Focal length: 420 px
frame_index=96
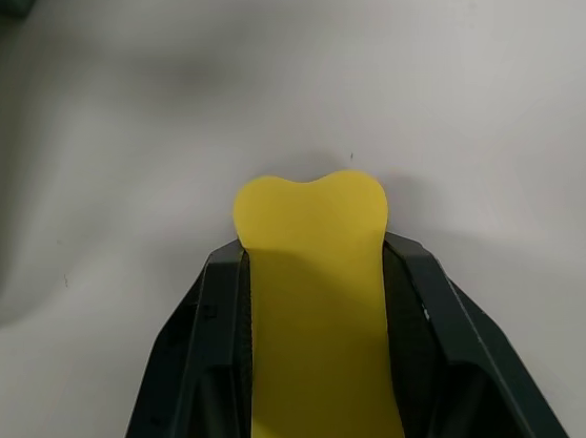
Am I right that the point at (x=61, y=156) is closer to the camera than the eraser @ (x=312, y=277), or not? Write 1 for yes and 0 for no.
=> 0
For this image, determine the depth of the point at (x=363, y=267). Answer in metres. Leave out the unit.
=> 0.086
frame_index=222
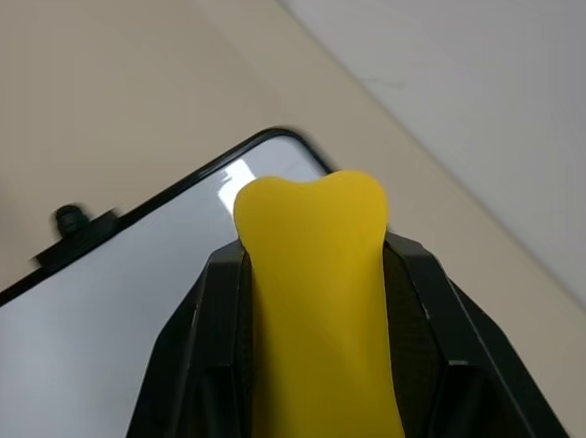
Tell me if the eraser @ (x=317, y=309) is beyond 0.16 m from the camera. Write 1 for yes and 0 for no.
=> 0
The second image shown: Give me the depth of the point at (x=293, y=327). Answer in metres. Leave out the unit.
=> 0.082
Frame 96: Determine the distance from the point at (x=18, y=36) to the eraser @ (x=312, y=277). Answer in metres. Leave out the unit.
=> 0.107
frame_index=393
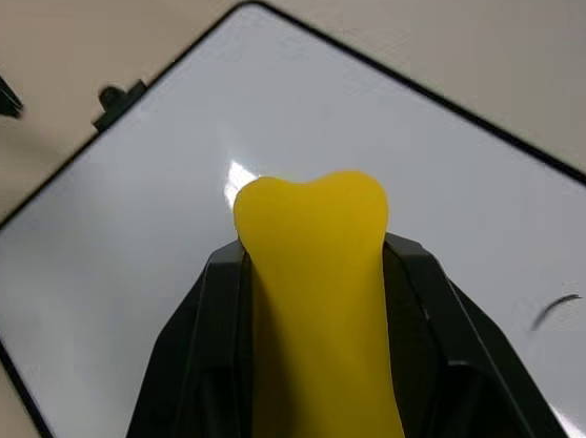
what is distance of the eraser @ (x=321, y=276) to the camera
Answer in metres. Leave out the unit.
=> 0.087
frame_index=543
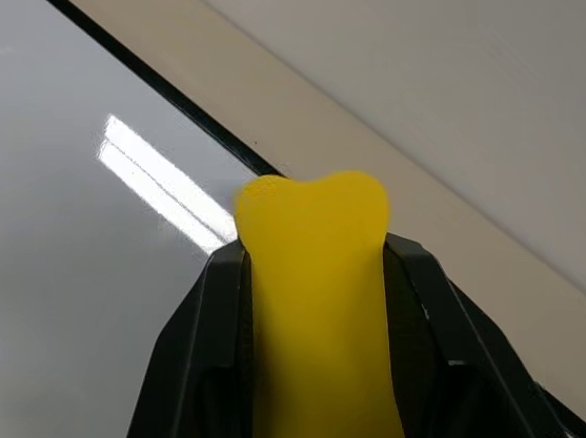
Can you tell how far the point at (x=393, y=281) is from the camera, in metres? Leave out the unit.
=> 0.082
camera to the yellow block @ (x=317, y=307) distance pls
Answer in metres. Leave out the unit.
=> 0.085
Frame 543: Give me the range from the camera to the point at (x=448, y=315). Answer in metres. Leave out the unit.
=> 0.068
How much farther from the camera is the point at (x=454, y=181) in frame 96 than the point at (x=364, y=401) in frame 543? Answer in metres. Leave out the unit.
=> 0.026
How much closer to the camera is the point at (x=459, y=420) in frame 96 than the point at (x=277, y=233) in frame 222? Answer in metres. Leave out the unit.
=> 0.022
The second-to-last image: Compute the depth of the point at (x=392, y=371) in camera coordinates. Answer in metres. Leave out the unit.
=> 0.084
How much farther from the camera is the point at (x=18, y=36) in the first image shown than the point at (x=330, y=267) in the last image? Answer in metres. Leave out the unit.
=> 0.025
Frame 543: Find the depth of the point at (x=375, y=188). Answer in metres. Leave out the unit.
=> 0.094
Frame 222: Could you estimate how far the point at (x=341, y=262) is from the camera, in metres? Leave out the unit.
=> 0.086
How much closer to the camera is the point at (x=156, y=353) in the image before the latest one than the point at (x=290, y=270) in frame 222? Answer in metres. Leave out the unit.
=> 0.022
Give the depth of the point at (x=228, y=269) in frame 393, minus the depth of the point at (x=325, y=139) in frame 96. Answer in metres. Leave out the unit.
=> -0.028
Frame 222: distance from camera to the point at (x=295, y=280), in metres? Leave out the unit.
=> 0.085
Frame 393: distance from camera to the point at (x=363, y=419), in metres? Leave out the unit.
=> 0.083
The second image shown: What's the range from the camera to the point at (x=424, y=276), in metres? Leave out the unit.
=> 0.075
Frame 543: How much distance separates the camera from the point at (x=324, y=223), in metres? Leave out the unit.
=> 0.090
